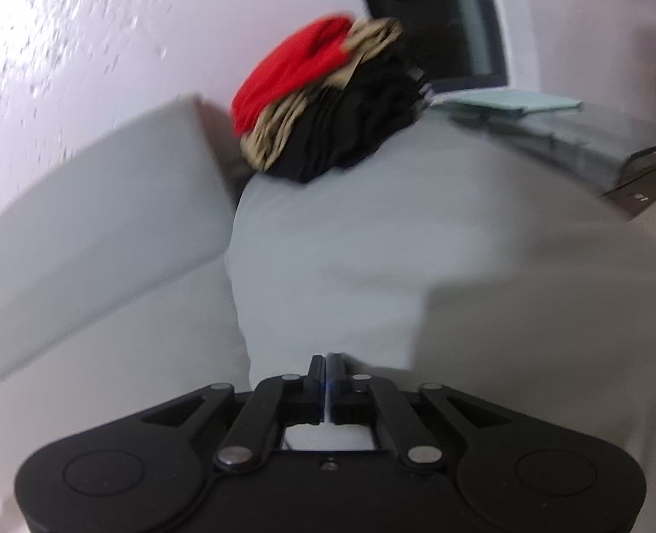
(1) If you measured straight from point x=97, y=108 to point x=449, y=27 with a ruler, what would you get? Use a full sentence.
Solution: From point x=97, y=108 to point x=449, y=27 it is 82.6 cm.
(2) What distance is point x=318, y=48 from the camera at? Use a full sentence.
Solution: Seen from the camera, point x=318, y=48 lies at a depth of 31.1 cm.
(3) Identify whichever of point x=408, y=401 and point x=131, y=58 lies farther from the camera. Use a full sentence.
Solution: Comparing point x=408, y=401 with point x=131, y=58, the object at greater depth is point x=131, y=58.
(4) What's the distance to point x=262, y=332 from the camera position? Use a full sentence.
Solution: From the lens, point x=262, y=332 is about 23.3 cm away.
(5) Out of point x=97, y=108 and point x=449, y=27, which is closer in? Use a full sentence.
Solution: Of point x=97, y=108 and point x=449, y=27, the shallower in depth is point x=97, y=108.
